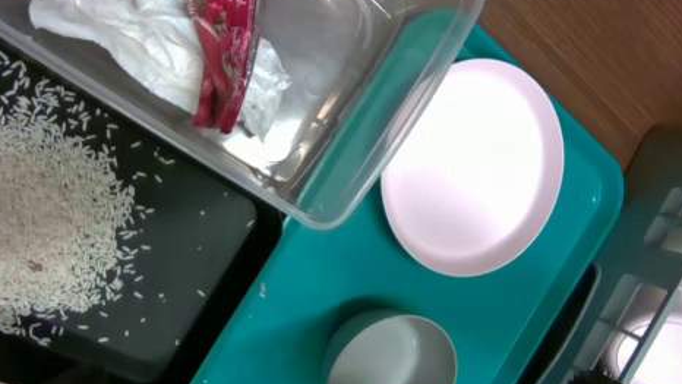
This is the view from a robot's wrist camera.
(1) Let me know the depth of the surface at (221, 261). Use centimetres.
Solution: 37
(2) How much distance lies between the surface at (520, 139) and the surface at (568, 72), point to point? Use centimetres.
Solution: 9
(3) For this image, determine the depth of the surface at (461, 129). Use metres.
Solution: 0.41
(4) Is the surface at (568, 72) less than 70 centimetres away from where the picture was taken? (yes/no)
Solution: yes
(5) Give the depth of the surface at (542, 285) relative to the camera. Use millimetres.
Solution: 484
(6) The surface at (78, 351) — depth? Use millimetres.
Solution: 341
